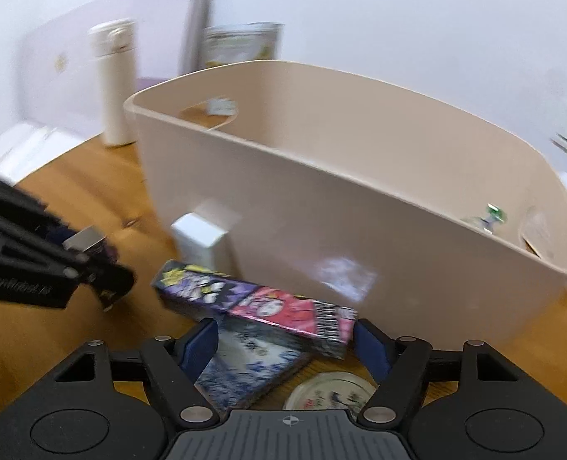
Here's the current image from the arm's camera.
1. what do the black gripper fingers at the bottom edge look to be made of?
black plastic
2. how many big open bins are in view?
There is one big open bin.
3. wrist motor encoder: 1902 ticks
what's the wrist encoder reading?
1902 ticks
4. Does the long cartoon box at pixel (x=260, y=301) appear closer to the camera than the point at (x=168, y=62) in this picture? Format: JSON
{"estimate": true}
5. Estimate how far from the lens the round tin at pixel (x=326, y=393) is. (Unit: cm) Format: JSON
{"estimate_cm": 14.5}
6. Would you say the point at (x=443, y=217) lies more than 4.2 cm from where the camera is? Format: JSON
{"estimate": true}
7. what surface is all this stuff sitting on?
It's sitting on a brown wooden tabletop.
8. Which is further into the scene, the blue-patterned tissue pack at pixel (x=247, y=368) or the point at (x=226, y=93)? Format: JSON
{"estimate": "point at (x=226, y=93)"}
